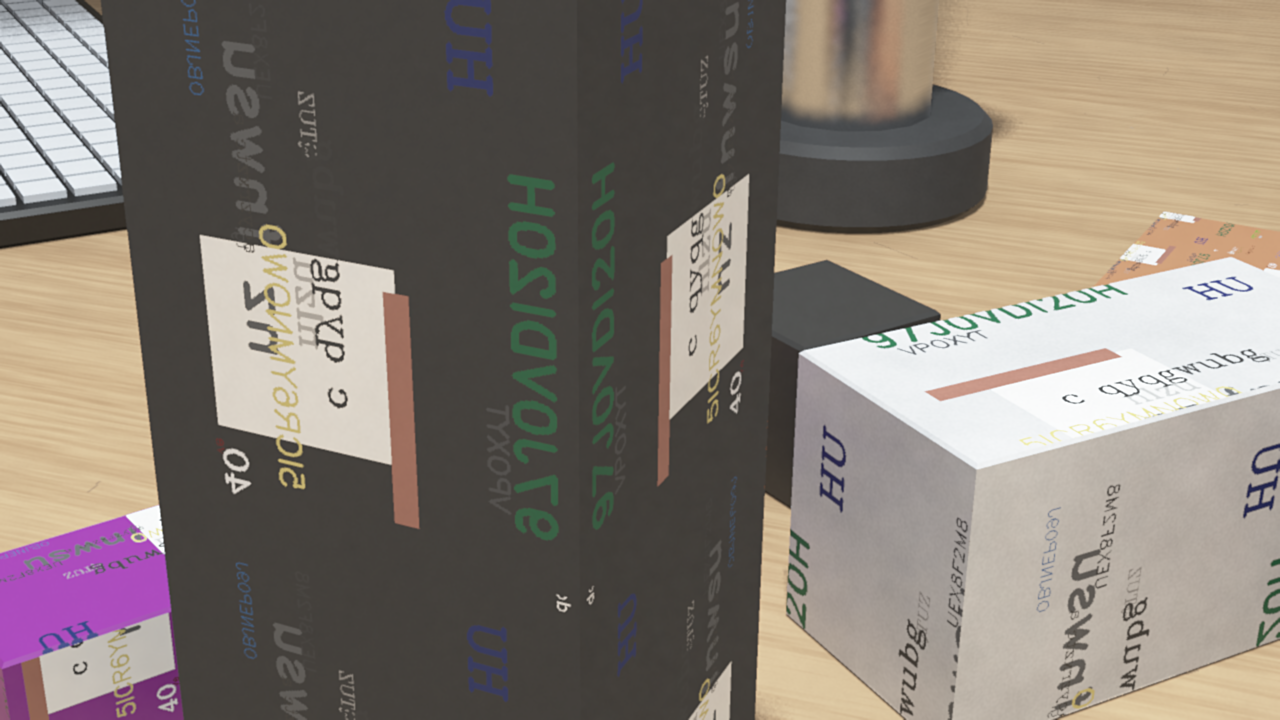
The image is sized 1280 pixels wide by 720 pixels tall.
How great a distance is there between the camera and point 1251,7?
3.493 feet

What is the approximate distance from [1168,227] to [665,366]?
1.463 feet

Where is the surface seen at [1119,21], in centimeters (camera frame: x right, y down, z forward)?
(28.0, -19.8, 102.7)

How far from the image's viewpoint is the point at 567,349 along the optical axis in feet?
0.751

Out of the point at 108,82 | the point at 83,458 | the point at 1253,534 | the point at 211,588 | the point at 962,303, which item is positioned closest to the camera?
the point at 211,588

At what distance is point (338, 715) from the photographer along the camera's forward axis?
0.272 m

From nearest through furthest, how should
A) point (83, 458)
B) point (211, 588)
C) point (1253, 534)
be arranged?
point (211, 588)
point (1253, 534)
point (83, 458)

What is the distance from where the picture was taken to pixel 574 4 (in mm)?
210

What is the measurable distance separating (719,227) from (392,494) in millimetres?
64

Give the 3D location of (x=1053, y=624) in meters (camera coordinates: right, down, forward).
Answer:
(0.090, 0.058, 0.382)

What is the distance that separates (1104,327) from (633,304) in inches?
8.23

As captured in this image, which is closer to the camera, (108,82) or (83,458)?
(83,458)

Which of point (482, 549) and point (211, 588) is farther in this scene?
point (211, 588)

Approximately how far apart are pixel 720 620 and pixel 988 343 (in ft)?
0.444

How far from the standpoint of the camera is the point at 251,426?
25.7cm

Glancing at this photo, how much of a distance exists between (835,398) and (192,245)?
0.600 ft

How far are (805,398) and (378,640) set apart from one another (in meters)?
0.167

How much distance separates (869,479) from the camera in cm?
38.9

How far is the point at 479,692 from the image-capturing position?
0.846 feet

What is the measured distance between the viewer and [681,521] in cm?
27.6

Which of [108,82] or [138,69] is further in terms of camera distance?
[108,82]

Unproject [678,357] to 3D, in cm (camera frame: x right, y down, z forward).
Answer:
(0.6, 0.0, 26.2)

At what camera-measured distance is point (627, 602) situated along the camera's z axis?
0.854 ft
